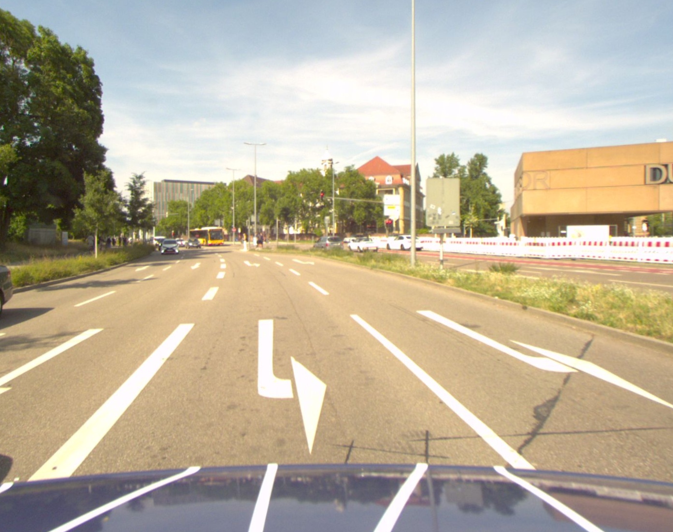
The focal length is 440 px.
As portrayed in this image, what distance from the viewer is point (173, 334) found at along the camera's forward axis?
7.37 m

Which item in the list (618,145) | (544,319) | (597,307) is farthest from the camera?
(618,145)

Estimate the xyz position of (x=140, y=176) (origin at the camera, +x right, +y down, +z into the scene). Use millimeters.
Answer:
(-16051, -7231, 33494)

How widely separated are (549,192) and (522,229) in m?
4.64

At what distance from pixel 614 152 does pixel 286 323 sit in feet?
111

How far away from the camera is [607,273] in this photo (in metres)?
18.8

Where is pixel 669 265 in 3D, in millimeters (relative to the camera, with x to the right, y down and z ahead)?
(13440, -92, 20588)

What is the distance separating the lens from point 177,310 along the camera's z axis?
386 inches

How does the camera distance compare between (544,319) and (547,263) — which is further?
(547,263)

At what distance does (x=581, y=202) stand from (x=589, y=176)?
188cm

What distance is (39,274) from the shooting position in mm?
14708

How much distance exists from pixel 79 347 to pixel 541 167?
35.5 meters

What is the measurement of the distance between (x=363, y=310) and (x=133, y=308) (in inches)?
213

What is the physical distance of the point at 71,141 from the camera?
28.5 m

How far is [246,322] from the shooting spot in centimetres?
832

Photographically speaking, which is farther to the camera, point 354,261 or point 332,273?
point 354,261

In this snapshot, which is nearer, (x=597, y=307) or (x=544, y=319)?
(x=544, y=319)

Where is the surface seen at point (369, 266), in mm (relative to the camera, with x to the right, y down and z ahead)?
(1185, 8, 18605)

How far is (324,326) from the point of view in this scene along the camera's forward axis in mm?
7995

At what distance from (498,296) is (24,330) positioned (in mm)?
10193

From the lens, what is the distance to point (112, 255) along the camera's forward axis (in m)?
25.3

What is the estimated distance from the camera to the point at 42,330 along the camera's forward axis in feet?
25.0

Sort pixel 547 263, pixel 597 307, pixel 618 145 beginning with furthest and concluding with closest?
1. pixel 618 145
2. pixel 547 263
3. pixel 597 307
